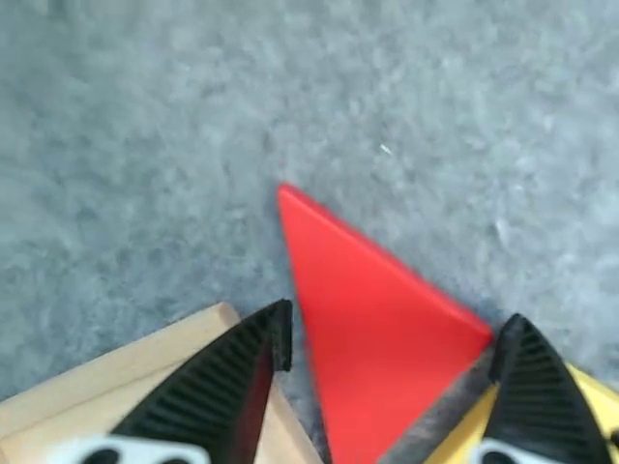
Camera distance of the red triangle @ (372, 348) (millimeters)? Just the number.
118
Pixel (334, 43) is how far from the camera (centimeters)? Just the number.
11.0
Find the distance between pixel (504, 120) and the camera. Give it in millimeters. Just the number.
107
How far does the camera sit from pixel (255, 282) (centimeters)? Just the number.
13.0
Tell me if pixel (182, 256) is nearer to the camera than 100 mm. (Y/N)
N
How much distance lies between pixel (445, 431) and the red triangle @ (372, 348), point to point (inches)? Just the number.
1.5
